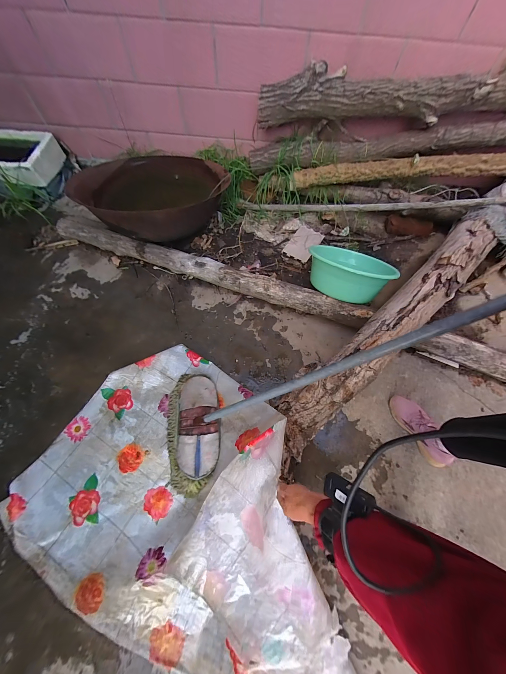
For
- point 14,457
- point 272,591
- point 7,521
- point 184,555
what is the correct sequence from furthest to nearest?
1. point 14,457
2. point 7,521
3. point 184,555
4. point 272,591

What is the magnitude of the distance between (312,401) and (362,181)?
1159 millimetres

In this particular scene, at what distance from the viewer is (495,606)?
0.626ft

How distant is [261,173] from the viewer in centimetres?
129.7

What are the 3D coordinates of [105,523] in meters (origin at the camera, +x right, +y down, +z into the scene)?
(-0.452, 0.574, 0.746)

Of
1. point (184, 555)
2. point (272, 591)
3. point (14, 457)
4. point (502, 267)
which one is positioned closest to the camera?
point (272, 591)

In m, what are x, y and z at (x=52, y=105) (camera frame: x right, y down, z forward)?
(-0.995, -1.150, 1.208)

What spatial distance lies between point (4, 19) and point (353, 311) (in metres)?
1.784

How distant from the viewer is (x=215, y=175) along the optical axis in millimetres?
1185

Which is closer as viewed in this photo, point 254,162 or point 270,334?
point 270,334

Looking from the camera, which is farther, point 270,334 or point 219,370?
point 270,334

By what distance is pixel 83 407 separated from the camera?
895 millimetres

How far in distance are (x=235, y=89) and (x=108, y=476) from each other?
5.542 feet

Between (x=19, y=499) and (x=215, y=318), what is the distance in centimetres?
86.6

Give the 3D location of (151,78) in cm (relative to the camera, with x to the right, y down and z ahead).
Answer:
(-45.8, -116.4, 109.5)

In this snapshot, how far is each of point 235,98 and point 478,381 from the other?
1.641 metres

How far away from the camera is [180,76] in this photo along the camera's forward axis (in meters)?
1.080

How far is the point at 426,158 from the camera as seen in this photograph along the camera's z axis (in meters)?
1.112

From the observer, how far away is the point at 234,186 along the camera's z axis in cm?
132.9

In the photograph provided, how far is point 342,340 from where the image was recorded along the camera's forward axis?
3.412 ft

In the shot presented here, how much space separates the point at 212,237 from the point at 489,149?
4.531 ft

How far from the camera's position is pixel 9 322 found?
1012 mm

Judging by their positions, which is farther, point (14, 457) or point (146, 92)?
point (146, 92)
